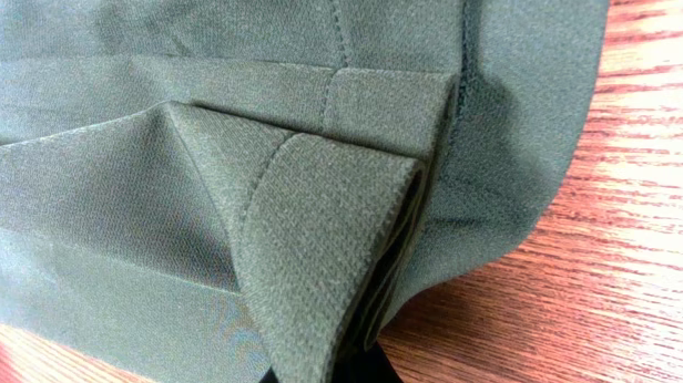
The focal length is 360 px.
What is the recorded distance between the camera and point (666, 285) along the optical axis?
0.206 ft

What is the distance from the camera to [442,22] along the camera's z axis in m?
0.069

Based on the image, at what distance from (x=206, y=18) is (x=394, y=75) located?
54 millimetres

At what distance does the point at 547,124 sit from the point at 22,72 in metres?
0.186

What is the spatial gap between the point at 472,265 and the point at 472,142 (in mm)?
26

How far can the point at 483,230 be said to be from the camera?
0.245ft

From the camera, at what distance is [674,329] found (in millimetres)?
64

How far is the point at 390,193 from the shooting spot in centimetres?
7.1

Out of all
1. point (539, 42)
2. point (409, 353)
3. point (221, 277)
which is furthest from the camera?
point (221, 277)

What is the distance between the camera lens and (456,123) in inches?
2.86

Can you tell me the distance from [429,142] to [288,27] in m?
0.043

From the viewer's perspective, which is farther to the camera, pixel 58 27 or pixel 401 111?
pixel 58 27

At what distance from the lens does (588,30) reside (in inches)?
2.32

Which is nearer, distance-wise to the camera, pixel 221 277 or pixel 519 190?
pixel 519 190

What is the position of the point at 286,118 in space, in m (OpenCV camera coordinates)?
(-0.014, -0.018, 0.090)

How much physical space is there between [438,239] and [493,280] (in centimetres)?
1.4

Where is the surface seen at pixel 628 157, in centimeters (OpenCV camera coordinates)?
(4.9, -0.6, 6.1)

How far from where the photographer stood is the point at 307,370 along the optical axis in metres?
0.060

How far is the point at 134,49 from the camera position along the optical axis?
0.366 ft

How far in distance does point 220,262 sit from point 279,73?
0.061m

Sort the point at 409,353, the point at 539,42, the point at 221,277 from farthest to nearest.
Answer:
1. the point at 221,277
2. the point at 409,353
3. the point at 539,42

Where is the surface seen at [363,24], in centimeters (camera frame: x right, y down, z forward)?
(0.5, -3.6, 7.6)

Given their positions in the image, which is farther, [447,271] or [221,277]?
[221,277]
